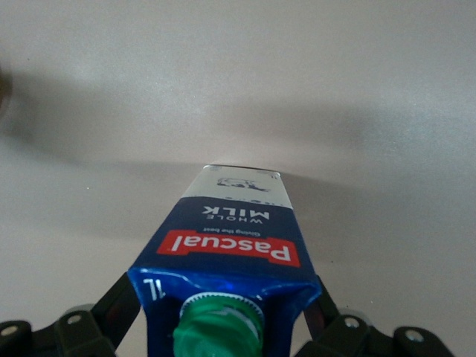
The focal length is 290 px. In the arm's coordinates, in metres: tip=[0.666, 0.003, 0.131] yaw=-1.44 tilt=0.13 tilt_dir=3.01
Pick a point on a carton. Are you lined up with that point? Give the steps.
Carton: at (231, 250)
Spot straight below the gripper: (234, 214)
Error right in the image ≈ 0.008 m
Error up in the image ≈ 0.041 m (measured parallel to the ground, though from here the point appears below the landing spot)
Image right, in the arm's axes = (cos(yaw), sin(yaw)) = (cos(-1.44), sin(-1.44)) = (0.130, -0.991)
Image up, in the arm's axes = (-sin(yaw), cos(yaw)) = (0.991, 0.130)
Move = error right * image right + error up * image up = 0.008 * (0.130, -0.991) + 0.041 * (0.991, 0.130) = (0.042, -0.003) m
New position = tip + move = (0.666, 0.003) + (0.042, -0.003) = (0.708, 0.000) m
Length of the move = sqrt(0.042^2 + (-0.003)^2) = 0.042 m
Lined up (within 0.02 m)? 0.042 >= 0.02, so no
